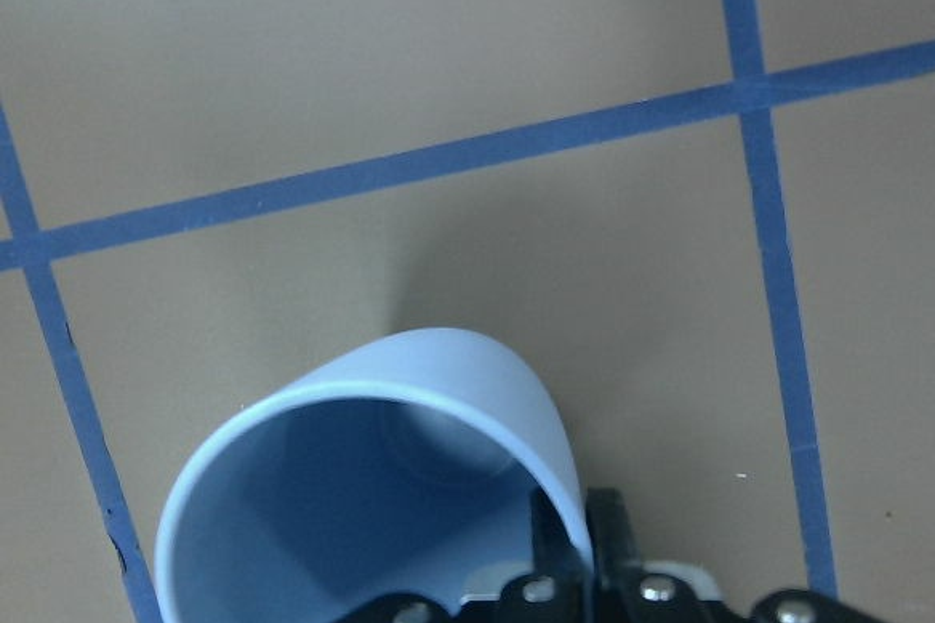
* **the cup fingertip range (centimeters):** 9
